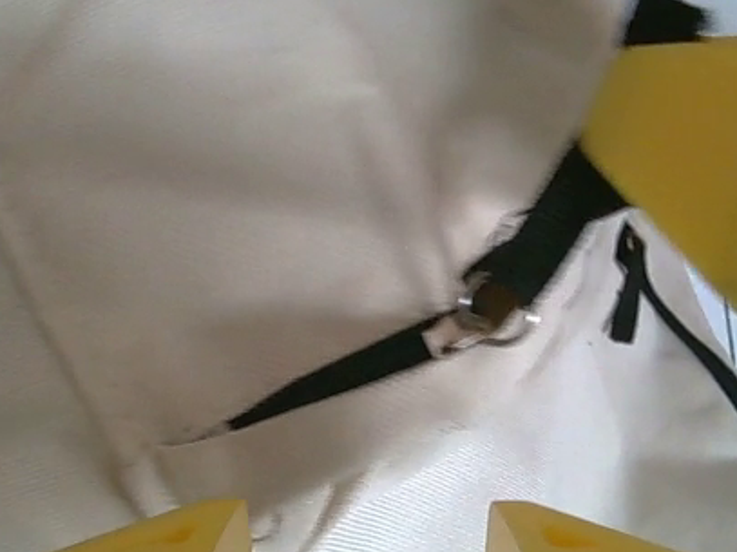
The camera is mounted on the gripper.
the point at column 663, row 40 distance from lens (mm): 98
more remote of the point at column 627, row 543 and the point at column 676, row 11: point at column 676, row 11
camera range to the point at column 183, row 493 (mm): 148
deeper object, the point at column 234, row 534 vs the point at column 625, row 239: point at column 625, row 239
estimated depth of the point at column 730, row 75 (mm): 85
